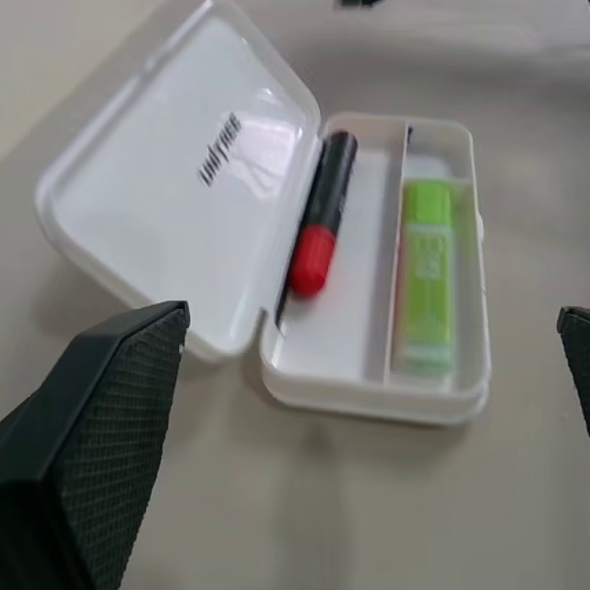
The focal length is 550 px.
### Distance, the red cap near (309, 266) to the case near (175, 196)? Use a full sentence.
The real-world distance between the red cap near (309, 266) and the case near (175, 196) is approximately 6.3 cm.

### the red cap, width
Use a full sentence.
The red cap measures 1.6 cm across.

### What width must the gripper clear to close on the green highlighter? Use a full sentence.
The green highlighter measures 2.3 cm across.

